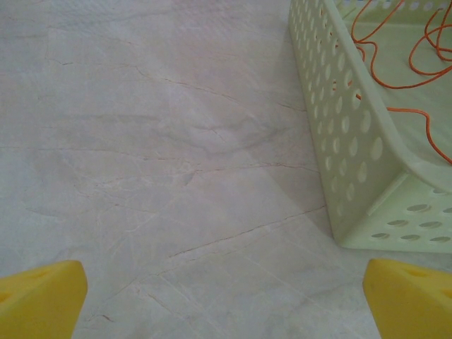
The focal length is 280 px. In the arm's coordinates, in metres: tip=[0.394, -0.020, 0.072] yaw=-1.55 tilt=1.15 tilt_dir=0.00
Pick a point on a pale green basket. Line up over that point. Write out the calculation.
Pale green basket: at (386, 183)
Going straight down, the gripper lands at: (219, 312)
Offset right in the image: about 0.059 m
Offset up in the image: about 0.029 m
Image right, in the arm's axes = (cos(yaw), sin(yaw)) = (cos(-1.55), sin(-1.55)) = (0.021, -1.000)
Image up, in the arm's axes = (-sin(yaw), cos(yaw)) = (1.000, 0.021)
Move = offset right * image right + offset up * image up = 0.059 * (0.021, -1.000) + 0.029 * (1.000, 0.021) = (0.030, -0.058) m
Goal = tip + move = (0.394, -0.020) + (0.030, -0.058) = (0.424, -0.078) m
Length of the move = sqrt(0.030^2 + (-0.058)^2) = 0.065 m
Lined up before the move (within 0.02 m)? 0.065 >= 0.02, so no
